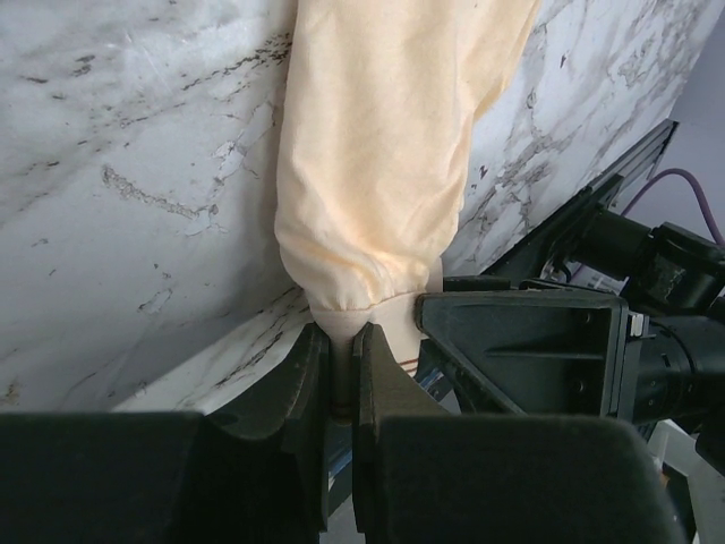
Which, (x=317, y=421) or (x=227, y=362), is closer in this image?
(x=317, y=421)

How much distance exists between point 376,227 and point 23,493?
11.9cm

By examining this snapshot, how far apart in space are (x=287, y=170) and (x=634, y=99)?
1.381 ft

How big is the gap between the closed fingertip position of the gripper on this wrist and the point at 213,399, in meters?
0.056

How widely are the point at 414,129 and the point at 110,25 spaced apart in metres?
0.083

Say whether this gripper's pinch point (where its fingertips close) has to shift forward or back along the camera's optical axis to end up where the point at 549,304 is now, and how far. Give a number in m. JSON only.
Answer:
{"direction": "forward", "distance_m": 0.031}

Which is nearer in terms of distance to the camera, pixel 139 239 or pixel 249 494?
pixel 249 494

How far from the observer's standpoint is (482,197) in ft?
0.830

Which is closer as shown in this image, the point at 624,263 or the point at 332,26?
the point at 332,26

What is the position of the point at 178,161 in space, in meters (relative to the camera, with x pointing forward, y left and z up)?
(0.105, 0.044, 0.027)

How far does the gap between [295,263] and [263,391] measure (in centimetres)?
5.5

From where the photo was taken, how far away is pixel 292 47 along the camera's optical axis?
111 millimetres

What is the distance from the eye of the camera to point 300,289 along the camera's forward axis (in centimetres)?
16.7

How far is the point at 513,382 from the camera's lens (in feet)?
0.606

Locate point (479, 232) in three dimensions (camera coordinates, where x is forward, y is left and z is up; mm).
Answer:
(278, -71, 28)

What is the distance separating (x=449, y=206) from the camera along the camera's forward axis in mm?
153

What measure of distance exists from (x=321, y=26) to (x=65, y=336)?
9.8 cm

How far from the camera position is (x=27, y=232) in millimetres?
88

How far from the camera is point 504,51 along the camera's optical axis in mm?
156

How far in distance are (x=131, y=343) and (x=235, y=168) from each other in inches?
2.18

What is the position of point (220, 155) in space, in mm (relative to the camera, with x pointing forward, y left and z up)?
(112, 37, 31)

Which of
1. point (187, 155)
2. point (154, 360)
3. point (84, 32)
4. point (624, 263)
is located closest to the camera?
point (84, 32)

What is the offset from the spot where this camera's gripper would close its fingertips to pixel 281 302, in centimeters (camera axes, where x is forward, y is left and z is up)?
(1.3, 2.4, 1.0)

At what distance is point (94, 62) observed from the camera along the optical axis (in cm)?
8.2

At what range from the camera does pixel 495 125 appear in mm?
221

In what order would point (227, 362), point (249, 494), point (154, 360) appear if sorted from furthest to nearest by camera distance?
point (227, 362) → point (154, 360) → point (249, 494)

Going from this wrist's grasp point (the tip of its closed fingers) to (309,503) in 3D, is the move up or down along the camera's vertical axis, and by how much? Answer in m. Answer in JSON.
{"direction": "down", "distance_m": 0.017}
